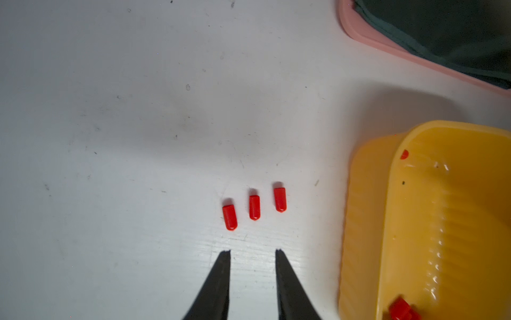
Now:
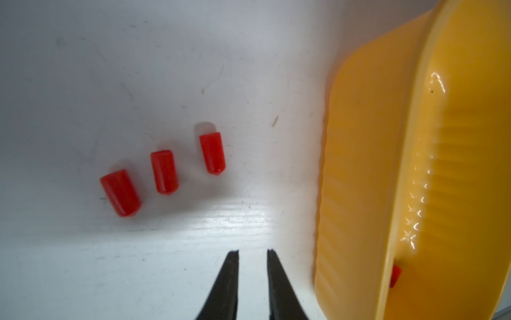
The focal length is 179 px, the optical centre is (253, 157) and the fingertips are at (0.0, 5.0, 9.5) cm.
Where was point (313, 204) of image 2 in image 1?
[339, 241]
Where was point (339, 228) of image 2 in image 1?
[356, 258]
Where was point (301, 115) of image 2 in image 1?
[333, 179]
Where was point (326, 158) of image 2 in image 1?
[348, 207]
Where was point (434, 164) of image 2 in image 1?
[445, 223]
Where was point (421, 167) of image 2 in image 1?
[435, 225]
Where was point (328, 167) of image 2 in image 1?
[349, 214]
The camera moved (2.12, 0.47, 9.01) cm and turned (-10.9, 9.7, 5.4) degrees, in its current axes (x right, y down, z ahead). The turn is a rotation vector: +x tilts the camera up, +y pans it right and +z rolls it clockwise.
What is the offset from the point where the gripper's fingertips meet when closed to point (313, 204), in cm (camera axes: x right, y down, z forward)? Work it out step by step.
In image 1: (339, 241)
Lens distortion: small, but non-square pixels can throw off triangulation
Depth ≈ 14.8 cm
Right of the camera ≈ 5.0 cm
Down from the camera ≈ 3.7 cm
Offset = (right, down, depth) − fingertips = (5.0, 3.7, 14.8) − (0.0, 5.0, 9.5) = (5.0, -1.3, 5.3) cm
Between the fingers? no
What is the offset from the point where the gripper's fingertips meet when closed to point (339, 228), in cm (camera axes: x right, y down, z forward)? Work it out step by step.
In image 1: (356, 258)
Lens distortion: small, but non-square pixels can throw off triangulation
Depth ≈ 12.0 cm
Right of the camera ≈ 5.8 cm
Down from the camera ≈ 4.5 cm
Offset = (right, down, depth) − fingertips = (5.8, 4.5, 12.0) − (0.0, 5.0, 9.5) = (5.8, -0.5, 2.5) cm
Between the fingers? no
